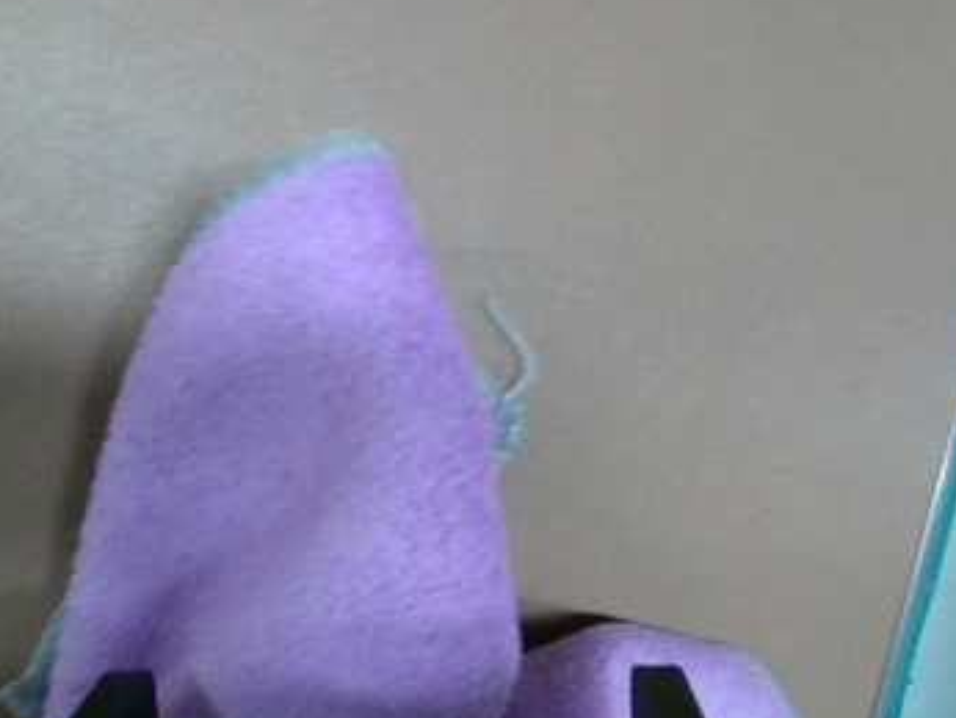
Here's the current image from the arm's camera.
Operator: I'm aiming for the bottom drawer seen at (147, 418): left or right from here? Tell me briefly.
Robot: I can't tell, because I don't see any bottom drawer.
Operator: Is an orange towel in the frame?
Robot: no
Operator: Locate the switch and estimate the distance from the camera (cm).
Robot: There isn't a switch in this view.
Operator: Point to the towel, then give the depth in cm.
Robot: (319, 531), 16 cm
